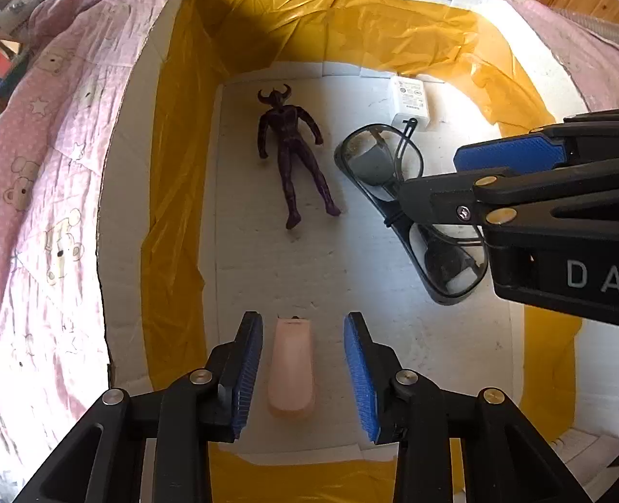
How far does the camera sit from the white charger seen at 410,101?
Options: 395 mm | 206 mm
206 mm
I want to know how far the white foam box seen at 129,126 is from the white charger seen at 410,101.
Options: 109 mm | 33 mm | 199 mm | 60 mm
199 mm
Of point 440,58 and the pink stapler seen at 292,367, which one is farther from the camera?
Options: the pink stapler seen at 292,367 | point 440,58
point 440,58
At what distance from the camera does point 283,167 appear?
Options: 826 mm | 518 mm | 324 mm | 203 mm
203 mm
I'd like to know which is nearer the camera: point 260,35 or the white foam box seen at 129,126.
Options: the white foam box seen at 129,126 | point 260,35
the white foam box seen at 129,126
